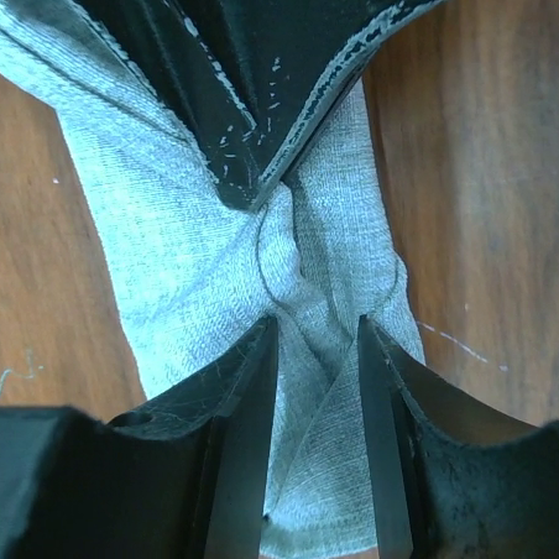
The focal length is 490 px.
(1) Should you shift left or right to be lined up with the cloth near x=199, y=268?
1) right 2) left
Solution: 2
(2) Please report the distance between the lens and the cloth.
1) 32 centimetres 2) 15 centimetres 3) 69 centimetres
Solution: 2
